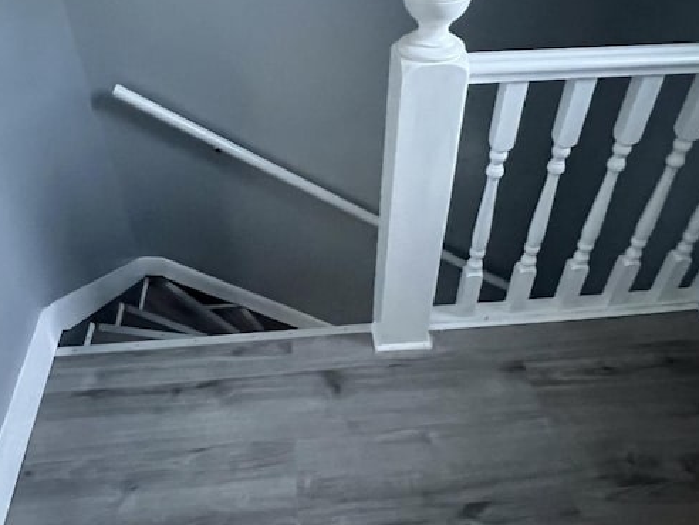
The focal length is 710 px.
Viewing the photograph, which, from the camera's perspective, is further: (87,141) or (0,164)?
(87,141)

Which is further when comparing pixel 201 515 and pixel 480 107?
pixel 480 107

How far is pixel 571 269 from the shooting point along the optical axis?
71.5 inches

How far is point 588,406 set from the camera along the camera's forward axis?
1.71 meters

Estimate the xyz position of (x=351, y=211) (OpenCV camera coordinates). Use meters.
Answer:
(0.01, -0.19, 2.57)

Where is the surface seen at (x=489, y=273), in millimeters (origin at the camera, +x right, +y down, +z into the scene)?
(579, 47, 2918)

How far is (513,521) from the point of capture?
1514mm

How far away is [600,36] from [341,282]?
1.37 meters

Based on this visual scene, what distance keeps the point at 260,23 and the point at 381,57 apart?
401 millimetres

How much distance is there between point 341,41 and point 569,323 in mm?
1093

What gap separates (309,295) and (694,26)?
68.1 inches

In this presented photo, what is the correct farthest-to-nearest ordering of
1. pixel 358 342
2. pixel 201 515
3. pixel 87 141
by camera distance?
pixel 87 141, pixel 358 342, pixel 201 515

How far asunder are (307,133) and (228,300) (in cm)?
85

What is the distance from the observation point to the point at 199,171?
2452mm

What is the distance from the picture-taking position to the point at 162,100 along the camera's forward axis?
2.22 metres

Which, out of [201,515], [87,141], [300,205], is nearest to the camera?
[201,515]

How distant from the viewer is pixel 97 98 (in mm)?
2163

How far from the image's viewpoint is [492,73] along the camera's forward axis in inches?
52.5

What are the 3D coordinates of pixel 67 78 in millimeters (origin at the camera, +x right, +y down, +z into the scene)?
(-798, -519, 2001)

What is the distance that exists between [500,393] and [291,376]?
51cm

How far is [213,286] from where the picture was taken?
2.83m

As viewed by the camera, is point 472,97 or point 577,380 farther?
point 472,97

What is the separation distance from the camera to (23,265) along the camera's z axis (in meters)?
1.71
